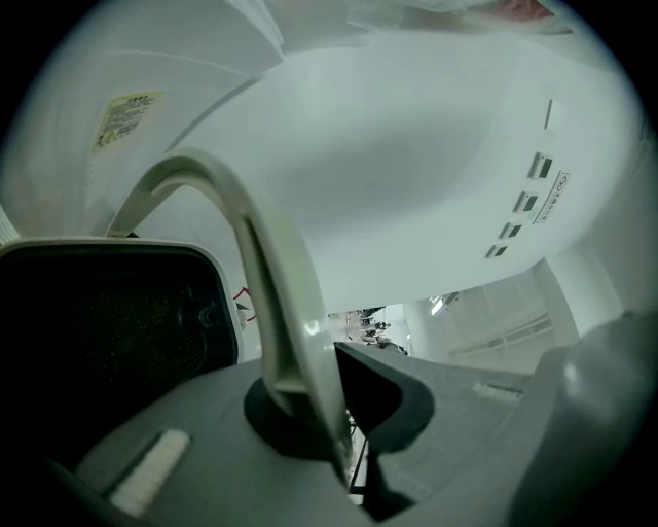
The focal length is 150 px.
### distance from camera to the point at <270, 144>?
Around 22.5 cm.

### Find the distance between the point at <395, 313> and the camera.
I'd say 447.3 cm.

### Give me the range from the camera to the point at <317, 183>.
Maybe 29.5 cm.

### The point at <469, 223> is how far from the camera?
It's about 37.4 cm away.

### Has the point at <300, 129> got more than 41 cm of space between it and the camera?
no

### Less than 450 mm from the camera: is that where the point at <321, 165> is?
yes

